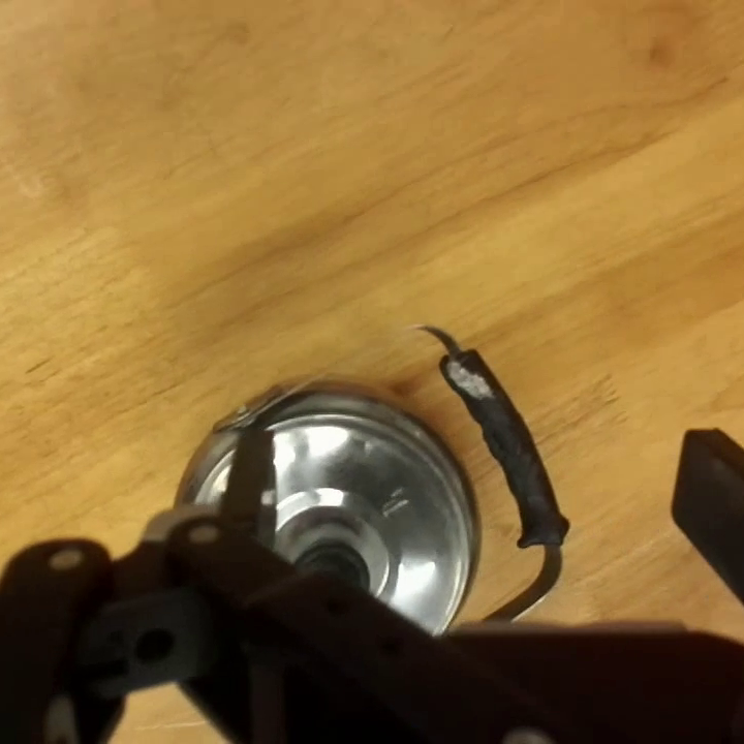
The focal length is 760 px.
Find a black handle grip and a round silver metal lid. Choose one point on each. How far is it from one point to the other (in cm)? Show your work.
Black handle grip: pixel (466, 373), depth: about 25.2 cm
Round silver metal lid: pixel (374, 497), depth: about 24.5 cm
Gap in the image plane: about 5.1 cm
Depth gap = 25.2 - 24.5 = 0.7 cm
Total distance = sqrt(gap in the image plane^2 + depth gap^2) = sqrt(5.1^2 + 0.7^2) = 5.1 cm
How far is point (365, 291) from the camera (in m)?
0.316
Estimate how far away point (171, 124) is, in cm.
30.7
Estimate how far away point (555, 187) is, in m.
0.313
